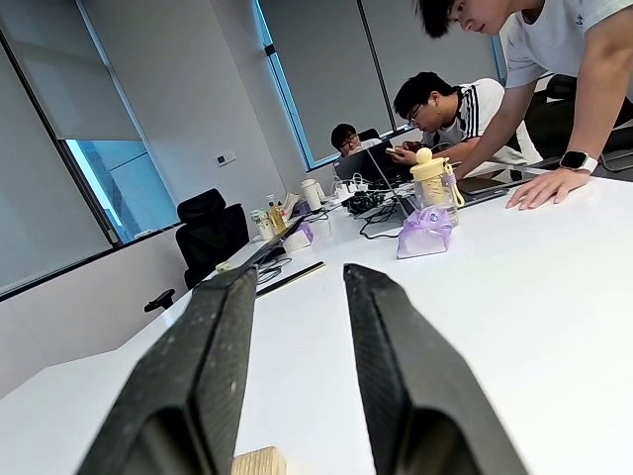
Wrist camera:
Find which of point (372, 280) and point (586, 193) lies farther from the camera. point (586, 193)
Tell which is farther away: point (558, 378) or point (467, 115). point (467, 115)
What's the depth of point (606, 364) in this frame? approx. 10.0 in
